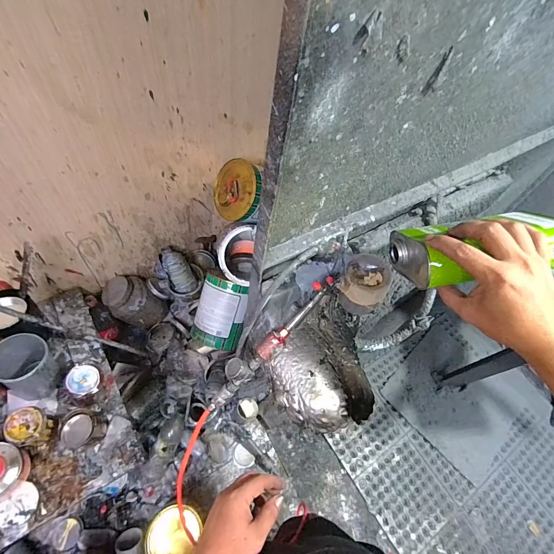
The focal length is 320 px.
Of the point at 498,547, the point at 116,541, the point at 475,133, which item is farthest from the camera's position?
the point at 498,547

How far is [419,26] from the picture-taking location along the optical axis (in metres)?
0.302

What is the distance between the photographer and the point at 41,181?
0.660 metres

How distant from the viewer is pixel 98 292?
98.3 centimetres

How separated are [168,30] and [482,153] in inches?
25.74

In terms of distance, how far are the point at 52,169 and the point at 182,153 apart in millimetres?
277

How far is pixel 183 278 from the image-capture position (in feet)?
3.391

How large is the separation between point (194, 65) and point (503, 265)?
0.668m

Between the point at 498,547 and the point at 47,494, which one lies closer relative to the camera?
the point at 47,494

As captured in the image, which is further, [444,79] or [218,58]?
[218,58]

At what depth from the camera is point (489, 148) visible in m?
0.651

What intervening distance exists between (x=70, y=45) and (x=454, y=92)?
1.955 feet

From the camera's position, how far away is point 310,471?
1245 millimetres

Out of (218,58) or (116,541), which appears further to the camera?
(116,541)

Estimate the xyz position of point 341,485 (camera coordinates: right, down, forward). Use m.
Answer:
(0.246, 0.799, 1.230)

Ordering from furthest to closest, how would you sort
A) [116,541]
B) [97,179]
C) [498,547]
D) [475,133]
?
[498,547]
[116,541]
[97,179]
[475,133]

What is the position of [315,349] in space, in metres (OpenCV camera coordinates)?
(0.066, 0.126, 0.556)

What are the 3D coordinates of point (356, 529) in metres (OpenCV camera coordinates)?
(0.287, 0.914, 1.165)

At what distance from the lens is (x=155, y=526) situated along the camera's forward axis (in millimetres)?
938

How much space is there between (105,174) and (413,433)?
1.447m

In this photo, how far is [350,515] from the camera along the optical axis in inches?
46.65

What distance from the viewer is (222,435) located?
125.6 centimetres

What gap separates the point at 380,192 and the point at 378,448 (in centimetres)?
116.3
